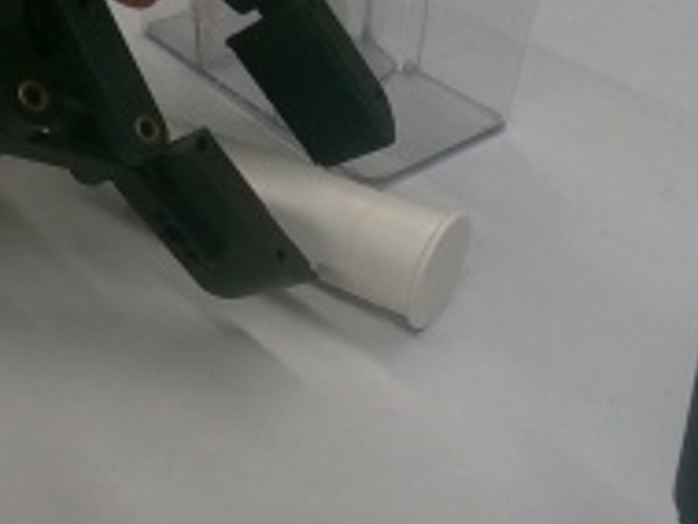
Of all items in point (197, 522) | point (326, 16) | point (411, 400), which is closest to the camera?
point (197, 522)

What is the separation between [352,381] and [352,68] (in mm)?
75

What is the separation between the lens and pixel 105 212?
0.687ft

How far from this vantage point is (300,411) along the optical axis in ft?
0.54

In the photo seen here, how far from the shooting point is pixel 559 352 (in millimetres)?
185

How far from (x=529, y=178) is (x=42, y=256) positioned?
0.14 m

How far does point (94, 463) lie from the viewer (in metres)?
0.15

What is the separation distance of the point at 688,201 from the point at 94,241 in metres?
0.16

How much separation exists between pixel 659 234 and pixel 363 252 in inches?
3.48

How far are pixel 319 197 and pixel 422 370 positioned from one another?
0.04 metres

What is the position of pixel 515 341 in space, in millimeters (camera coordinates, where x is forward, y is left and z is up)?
(186, -36, -18)

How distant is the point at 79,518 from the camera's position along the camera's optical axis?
14.0 centimetres

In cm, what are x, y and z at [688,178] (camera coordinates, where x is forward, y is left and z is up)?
(24.2, -9.3, 2.3)

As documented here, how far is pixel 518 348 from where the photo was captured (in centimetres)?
18.4

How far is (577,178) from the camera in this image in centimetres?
23.8

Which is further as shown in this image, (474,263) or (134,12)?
(134,12)

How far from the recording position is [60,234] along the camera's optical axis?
201 mm

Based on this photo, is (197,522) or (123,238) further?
(123,238)

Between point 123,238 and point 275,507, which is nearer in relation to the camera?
point 275,507

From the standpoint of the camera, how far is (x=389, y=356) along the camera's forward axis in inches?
7.06

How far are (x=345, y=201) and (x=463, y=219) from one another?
26 mm

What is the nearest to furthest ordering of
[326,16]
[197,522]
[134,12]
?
1. [197,522]
2. [326,16]
3. [134,12]

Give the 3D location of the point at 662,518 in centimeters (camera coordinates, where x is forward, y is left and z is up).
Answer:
(15.5, -5.7, -4.7)
